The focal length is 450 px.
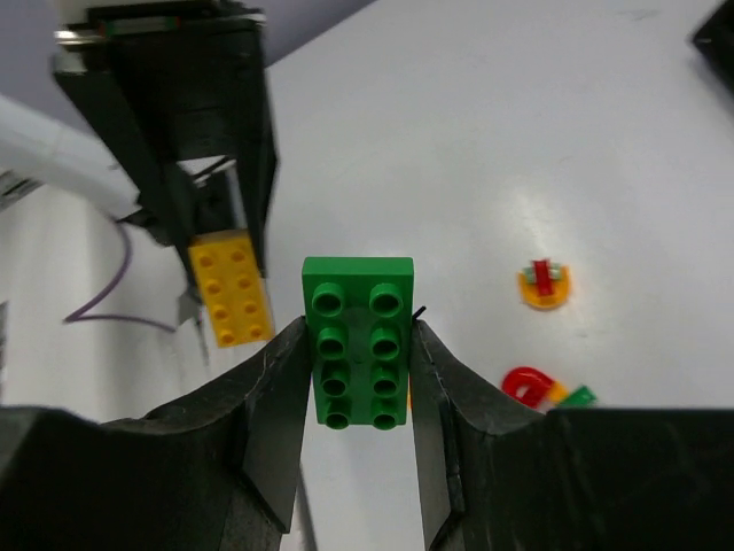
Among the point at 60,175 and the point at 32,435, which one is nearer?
the point at 32,435

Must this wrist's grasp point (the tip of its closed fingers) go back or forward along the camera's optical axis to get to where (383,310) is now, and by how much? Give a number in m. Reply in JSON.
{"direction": "back", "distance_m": 0.019}

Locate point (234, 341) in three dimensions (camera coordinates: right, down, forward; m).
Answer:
(-0.080, 0.039, 0.255)

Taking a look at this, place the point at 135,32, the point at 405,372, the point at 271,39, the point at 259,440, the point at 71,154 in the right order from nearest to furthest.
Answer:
1. the point at 259,440
2. the point at 405,372
3. the point at 135,32
4. the point at 71,154
5. the point at 271,39

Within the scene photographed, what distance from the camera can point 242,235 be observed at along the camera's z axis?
0.24m

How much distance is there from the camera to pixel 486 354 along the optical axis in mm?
446

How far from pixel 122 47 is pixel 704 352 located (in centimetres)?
45.4

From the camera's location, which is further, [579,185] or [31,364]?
[31,364]

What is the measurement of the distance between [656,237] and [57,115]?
84.0cm

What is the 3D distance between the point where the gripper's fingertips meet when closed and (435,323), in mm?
335

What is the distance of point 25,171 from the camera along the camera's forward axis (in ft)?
1.37

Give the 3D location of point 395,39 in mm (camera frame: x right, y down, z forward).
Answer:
(26, -323, 620)

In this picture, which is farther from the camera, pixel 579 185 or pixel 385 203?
pixel 385 203

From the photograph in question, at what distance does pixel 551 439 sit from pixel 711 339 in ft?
1.44

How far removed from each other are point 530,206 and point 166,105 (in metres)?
0.37

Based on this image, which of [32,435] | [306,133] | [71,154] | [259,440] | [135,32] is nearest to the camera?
[32,435]

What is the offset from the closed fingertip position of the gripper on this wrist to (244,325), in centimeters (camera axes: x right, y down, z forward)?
(-6.9, 1.1, 10.5)

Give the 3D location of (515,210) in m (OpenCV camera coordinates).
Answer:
(0.148, -0.066, 0.478)

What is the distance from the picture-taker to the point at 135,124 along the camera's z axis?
19.0cm

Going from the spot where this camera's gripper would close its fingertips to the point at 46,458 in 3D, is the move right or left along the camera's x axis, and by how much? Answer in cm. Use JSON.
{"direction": "left", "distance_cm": 2.1}

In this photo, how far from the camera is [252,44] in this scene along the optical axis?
181 millimetres

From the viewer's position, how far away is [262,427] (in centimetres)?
8.4

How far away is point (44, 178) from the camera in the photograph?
430 mm

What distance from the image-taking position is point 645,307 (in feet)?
1.32

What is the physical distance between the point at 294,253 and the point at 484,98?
0.982 ft

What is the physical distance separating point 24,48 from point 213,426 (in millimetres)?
773

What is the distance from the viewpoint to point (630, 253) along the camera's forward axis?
1.382ft
